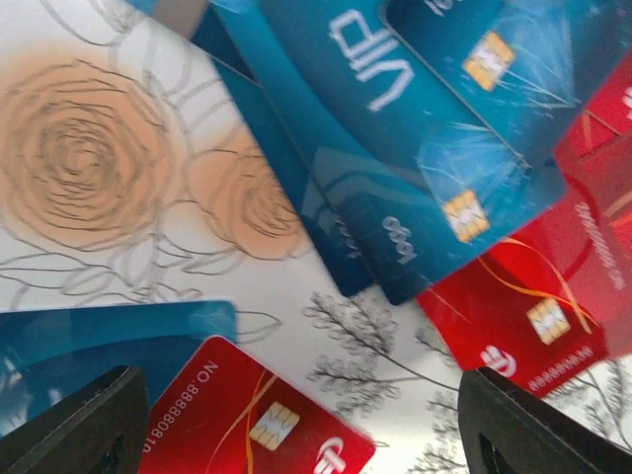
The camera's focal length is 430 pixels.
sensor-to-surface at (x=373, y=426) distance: 0.112 m.
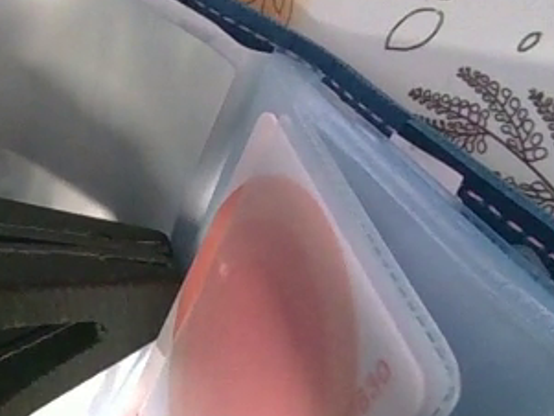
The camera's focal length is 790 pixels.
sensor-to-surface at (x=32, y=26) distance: 0.138 m.
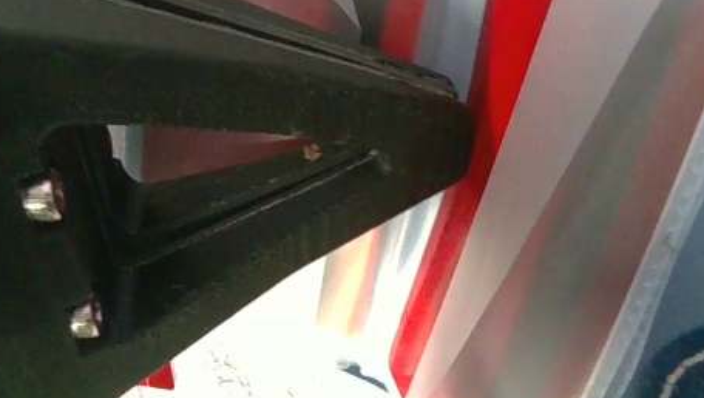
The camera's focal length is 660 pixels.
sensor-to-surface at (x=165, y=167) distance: 0.128 m.
